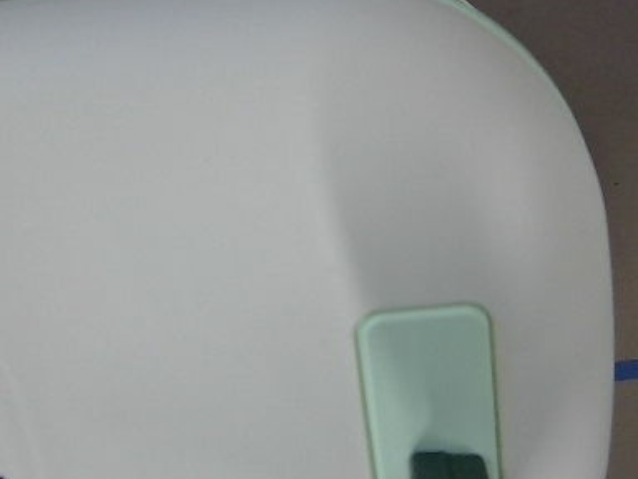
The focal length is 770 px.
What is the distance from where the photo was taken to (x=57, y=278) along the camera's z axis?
5.86 inches

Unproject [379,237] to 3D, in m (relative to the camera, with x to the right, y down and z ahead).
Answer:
(0.011, 0.000, 0.138)

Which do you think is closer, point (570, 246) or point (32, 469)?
point (570, 246)

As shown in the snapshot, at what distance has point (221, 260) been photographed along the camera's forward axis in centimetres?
14.3

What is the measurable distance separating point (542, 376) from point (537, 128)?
4.8 centimetres

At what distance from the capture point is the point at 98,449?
0.529 feet

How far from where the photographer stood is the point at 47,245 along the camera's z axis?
0.483 ft

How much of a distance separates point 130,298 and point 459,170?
2.58 inches

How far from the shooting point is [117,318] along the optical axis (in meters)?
0.150

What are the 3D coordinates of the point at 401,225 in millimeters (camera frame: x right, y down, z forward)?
(15, -3, 137)

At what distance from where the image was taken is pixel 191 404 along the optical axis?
0.154m

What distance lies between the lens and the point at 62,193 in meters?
0.144

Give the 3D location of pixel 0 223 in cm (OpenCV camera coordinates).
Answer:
(-5.8, -0.3, 14.8)

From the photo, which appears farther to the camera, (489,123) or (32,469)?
(32,469)

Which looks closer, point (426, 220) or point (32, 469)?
point (426, 220)

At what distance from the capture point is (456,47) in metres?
0.138

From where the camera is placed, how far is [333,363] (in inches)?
5.78

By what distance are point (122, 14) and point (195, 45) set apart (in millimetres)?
17

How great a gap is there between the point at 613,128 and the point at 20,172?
236 millimetres

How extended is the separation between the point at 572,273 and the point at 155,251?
3.07 inches

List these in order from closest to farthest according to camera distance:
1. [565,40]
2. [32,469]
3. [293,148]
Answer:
[293,148] < [32,469] < [565,40]

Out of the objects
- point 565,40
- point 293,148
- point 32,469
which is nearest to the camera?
point 293,148

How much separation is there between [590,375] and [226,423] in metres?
0.073
